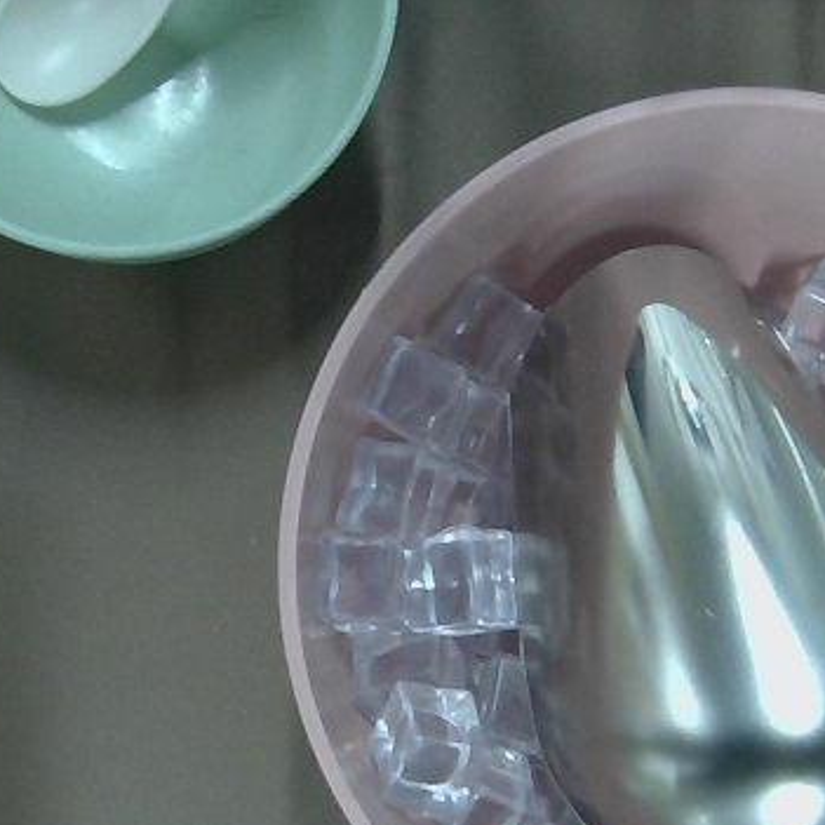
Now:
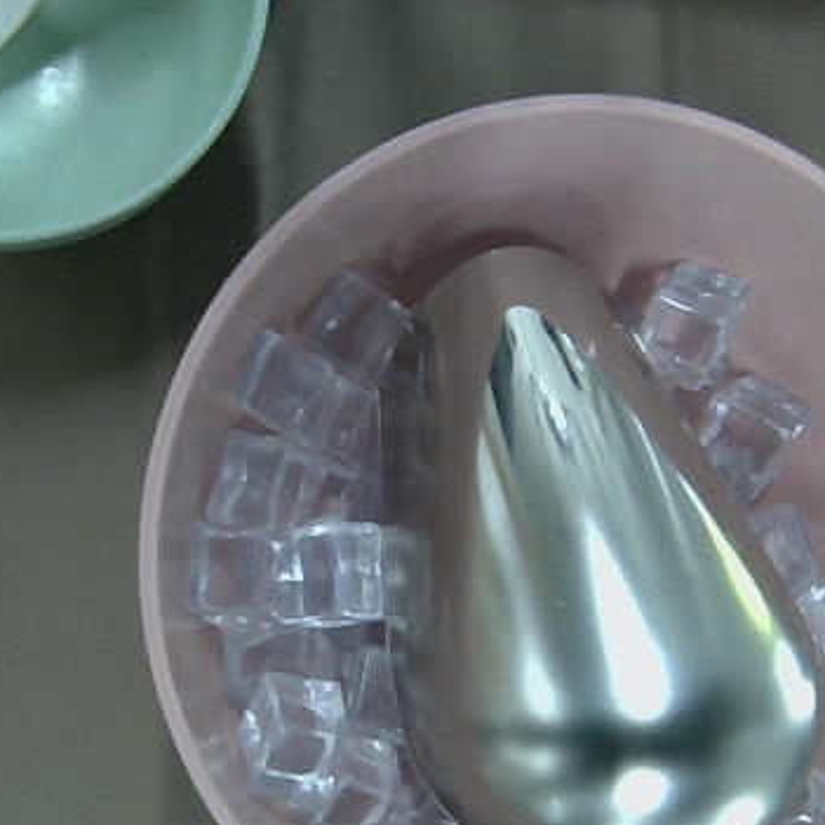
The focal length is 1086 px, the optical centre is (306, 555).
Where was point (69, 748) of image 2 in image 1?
[197, 752]
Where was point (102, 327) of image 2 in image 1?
[227, 336]
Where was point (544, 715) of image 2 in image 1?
[689, 728]
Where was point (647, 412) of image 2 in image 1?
[794, 413]
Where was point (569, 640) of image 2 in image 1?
[715, 650]
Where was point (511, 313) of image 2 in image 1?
[648, 314]
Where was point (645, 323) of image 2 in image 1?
[787, 320]
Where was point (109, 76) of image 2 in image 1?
[234, 85]
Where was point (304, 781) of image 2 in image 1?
[437, 791]
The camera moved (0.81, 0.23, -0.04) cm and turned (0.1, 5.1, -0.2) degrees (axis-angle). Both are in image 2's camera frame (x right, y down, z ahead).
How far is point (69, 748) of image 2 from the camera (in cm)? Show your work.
Match in image 1: (197, 752)
Lens distortion: small
With the camera's turn undone = (197, 752) rotated by (-0.1, -5.1, 0.2) degrees = (97, 756)
Parallax in x = 97 - 69 = 28 px
Pixels from centre = 97 - 306 = -209 px
Depth = (focal length * move right - pixels from centre * move ahead) / parallax = (1086 * 0.81 - (-209) * (-0.04)) / 28 = (879.66 - 8.36) / 28 = 871.3 / 28 = 31.1 cm
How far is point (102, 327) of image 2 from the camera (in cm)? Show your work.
Match in image 1: (227, 336)
Lens distortion: small
With the camera's turn undone = (227, 336) rotated by (-0.1, -5.1, 0.2) degrees = (130, 335)
Parallax in x = 130 - 102 = 28 px
Pixels from centre = 130 - 306 = -176 px
Depth = (focal length * move right - pixels from centre * move ahead) / parallax = (1086 * 0.81 - (-176) * (-0.04)) / 28 = (879.66 - 7.04) / 28 = 872.62 / 28 = 31.2 cm
